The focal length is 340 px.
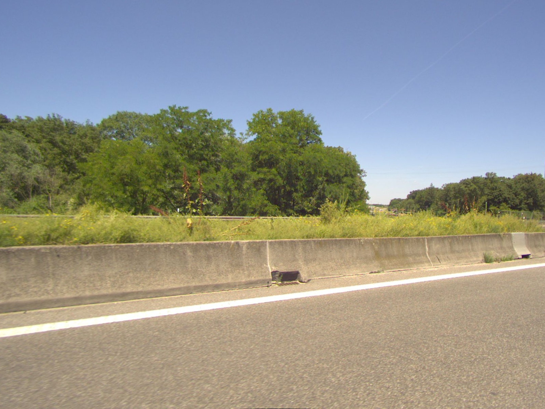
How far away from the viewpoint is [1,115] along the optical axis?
54875 mm

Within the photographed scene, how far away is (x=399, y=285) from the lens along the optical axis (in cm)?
694

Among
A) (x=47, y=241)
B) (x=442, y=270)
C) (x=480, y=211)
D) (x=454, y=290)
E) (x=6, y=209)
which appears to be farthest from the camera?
(x=480, y=211)

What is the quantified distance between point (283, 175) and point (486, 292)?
34125 millimetres

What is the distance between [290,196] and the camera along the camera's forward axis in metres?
41.9

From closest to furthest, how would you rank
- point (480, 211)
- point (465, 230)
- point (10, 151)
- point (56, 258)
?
1. point (56, 258)
2. point (465, 230)
3. point (480, 211)
4. point (10, 151)

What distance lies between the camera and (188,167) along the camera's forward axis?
31.2 meters

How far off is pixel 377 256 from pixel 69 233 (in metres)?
6.84

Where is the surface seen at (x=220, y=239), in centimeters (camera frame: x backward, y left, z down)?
(-697, 108, 69)

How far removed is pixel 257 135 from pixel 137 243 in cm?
3386

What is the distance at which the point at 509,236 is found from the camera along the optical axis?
11.8 metres

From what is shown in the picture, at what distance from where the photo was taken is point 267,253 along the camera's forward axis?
717cm

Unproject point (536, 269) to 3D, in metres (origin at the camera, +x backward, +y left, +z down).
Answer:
(-9.16, -7.39, 1.74)

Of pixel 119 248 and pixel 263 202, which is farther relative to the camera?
pixel 263 202

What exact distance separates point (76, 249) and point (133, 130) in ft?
231

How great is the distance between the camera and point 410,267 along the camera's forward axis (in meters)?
8.94

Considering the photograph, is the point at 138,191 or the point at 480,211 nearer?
the point at 480,211

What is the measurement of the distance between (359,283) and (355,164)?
38648 millimetres

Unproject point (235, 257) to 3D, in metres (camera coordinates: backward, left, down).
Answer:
(-6.81, 0.75, 1.03)

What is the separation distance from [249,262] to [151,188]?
25.5 meters

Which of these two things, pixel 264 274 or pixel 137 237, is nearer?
pixel 137 237

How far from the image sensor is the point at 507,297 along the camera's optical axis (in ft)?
19.8

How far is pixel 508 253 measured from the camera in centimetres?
1124
